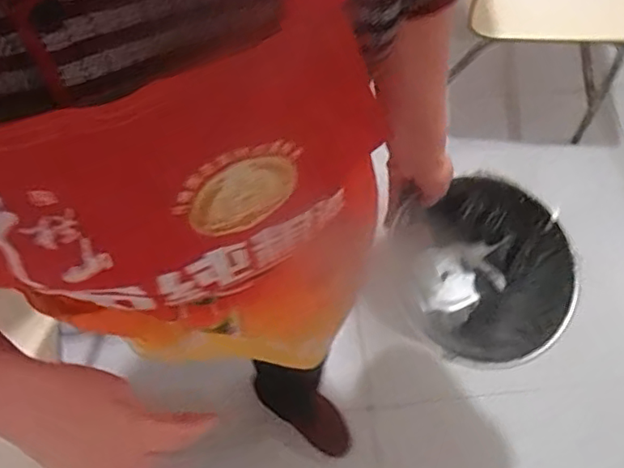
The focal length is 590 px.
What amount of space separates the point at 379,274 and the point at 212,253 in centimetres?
54.9

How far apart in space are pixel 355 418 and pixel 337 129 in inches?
44.22

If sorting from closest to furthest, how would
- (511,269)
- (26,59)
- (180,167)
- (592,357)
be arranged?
(26,59) → (180,167) → (511,269) → (592,357)

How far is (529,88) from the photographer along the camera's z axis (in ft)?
5.38

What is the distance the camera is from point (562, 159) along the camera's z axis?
167.5cm

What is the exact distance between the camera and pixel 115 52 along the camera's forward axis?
24.6 centimetres

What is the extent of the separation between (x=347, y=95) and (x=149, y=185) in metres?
0.11

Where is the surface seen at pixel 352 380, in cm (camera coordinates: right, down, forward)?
(9.4, 34.1, 137.9)

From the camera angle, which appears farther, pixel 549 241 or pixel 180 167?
pixel 549 241

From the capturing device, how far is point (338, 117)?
0.31 m

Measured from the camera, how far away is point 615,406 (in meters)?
1.50

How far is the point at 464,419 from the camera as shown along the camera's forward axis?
1.39 m

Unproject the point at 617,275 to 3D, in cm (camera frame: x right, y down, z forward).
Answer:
(82.4, 11.3, 159.5)

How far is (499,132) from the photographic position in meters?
1.59

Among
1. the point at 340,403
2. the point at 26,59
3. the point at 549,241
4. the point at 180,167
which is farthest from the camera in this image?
the point at 340,403

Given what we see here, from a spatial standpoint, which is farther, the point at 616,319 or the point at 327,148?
the point at 616,319

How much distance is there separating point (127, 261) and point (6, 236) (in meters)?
0.06

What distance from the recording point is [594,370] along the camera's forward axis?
1544 millimetres

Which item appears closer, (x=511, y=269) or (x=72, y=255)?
(x=72, y=255)

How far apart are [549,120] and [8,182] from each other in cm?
156.8

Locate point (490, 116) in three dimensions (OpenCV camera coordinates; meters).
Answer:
(0.479, -0.317, 1.590)

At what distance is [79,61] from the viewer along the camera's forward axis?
0.799 feet

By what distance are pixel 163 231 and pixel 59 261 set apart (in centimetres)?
5.9
